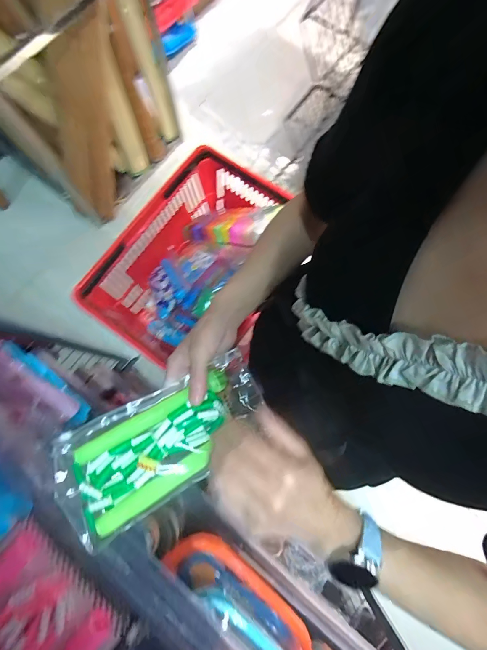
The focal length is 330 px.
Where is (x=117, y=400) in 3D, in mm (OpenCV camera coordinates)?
(-335, 202, 877)

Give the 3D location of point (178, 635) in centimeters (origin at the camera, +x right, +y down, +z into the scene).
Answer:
(-6.4, 30.5, 32.3)

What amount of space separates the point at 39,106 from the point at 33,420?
115.6 centimetres

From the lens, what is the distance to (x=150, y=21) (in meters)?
1.360

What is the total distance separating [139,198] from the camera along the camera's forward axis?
1.536 metres

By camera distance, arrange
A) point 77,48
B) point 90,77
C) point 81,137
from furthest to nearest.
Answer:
point 81,137 → point 90,77 → point 77,48

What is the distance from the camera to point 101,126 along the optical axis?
1236 mm

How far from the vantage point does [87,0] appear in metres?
0.889

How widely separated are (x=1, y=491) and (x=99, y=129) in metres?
1.328

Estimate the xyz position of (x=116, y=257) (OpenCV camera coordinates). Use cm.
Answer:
(-28.1, -14.9, 72.8)

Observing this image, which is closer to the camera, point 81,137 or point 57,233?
point 81,137

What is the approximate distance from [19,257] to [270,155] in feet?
3.900

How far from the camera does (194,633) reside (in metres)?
0.333

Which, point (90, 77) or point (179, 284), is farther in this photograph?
point (90, 77)

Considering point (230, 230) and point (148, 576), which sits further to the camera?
point (230, 230)

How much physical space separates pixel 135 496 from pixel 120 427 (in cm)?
7.5

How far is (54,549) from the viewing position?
333mm

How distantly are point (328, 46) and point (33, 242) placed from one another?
130.5 cm

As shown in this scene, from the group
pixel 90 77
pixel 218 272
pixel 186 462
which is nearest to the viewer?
pixel 186 462

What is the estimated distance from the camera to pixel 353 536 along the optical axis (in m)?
0.286

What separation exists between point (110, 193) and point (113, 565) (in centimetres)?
146.3

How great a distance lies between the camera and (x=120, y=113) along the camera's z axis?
1.238 metres

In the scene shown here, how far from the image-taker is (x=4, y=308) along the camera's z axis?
60.49 inches
